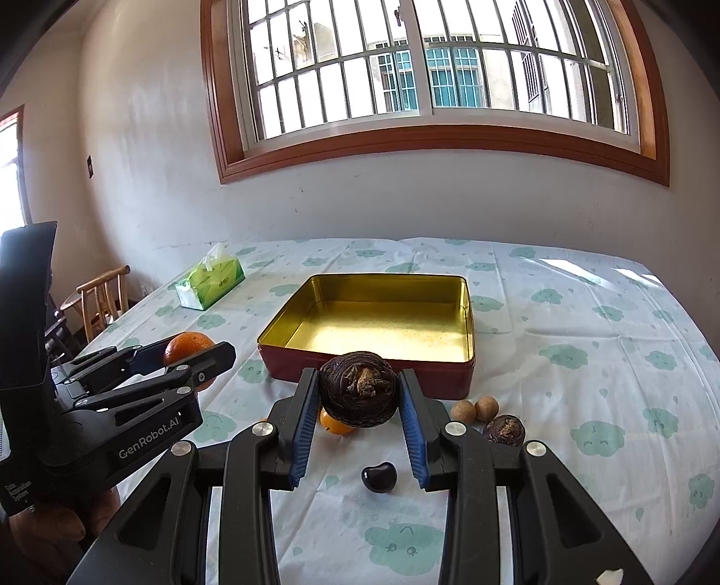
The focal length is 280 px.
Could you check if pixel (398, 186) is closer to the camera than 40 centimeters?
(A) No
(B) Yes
A

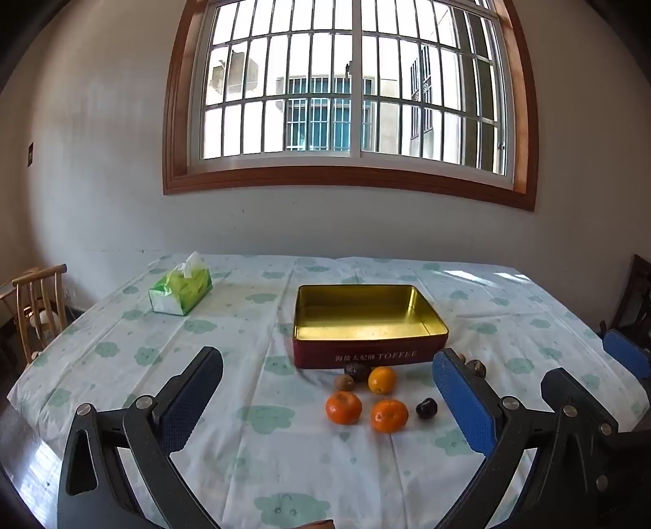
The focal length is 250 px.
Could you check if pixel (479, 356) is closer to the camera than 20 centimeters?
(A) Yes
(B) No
B

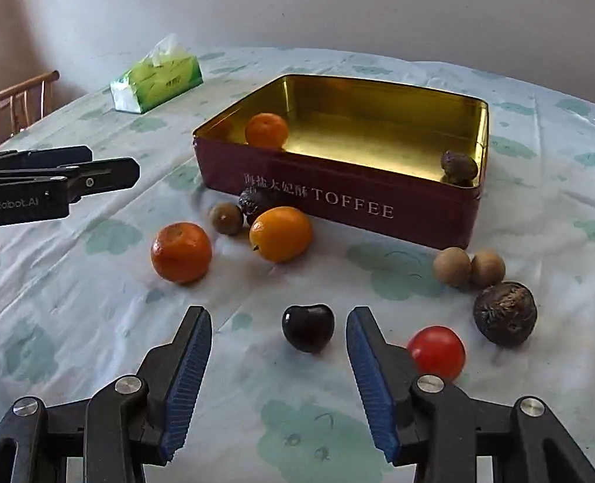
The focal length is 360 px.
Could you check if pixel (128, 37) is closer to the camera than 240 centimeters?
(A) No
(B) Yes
B

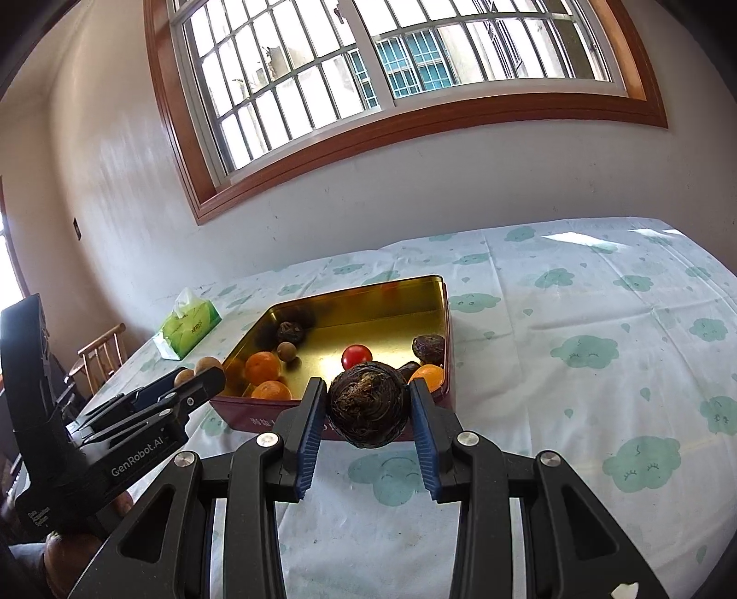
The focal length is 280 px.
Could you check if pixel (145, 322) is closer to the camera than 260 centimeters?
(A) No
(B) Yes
B

